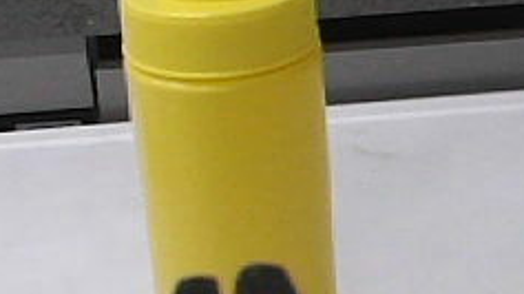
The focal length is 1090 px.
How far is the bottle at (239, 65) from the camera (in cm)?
33.4
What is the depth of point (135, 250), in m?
0.506
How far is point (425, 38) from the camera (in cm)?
63.0
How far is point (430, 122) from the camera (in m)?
0.596
